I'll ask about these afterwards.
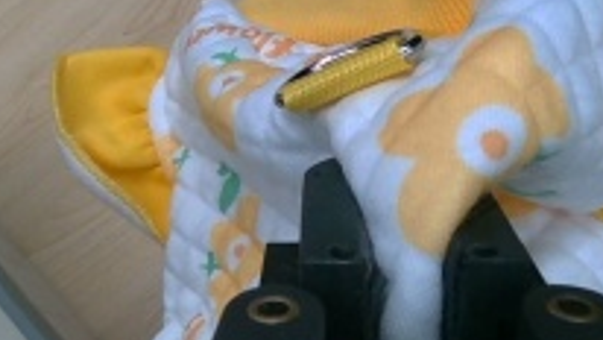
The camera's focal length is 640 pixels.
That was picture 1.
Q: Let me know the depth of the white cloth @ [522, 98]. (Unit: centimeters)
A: 8.6
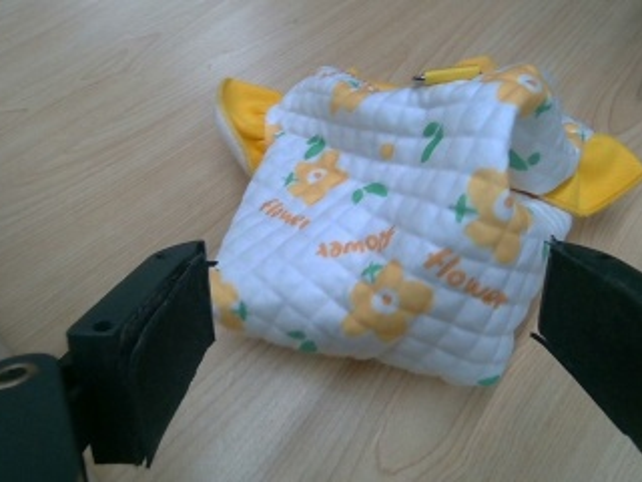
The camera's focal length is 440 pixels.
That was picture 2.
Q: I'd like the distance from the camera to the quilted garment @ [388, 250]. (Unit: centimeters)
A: 15.4
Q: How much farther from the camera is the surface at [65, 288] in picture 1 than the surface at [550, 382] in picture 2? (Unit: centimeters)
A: 12.5
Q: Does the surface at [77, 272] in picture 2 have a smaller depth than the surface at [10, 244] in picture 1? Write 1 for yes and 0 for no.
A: 1
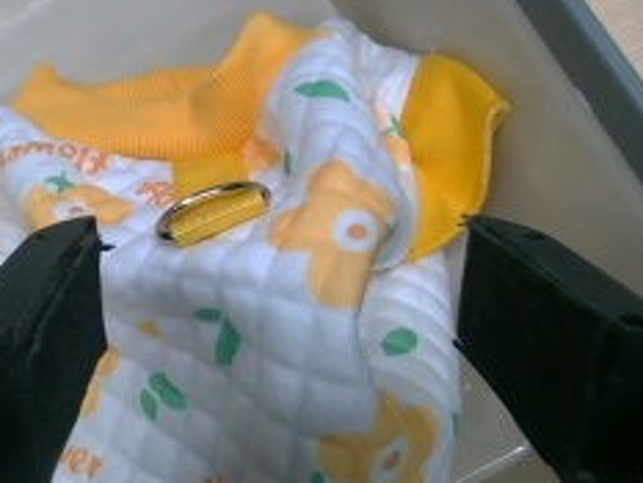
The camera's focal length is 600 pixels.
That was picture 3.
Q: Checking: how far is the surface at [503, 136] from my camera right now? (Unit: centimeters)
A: 17.1
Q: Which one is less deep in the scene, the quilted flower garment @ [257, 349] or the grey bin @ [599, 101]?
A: quilted flower garment
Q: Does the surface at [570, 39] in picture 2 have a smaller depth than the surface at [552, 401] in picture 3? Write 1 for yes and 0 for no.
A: 0
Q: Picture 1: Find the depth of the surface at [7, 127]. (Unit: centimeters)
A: 33.5
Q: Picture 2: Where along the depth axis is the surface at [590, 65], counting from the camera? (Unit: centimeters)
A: 27.7
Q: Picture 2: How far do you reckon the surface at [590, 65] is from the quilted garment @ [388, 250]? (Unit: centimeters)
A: 22.8
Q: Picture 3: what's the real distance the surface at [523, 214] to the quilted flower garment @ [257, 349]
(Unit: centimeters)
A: 10.1
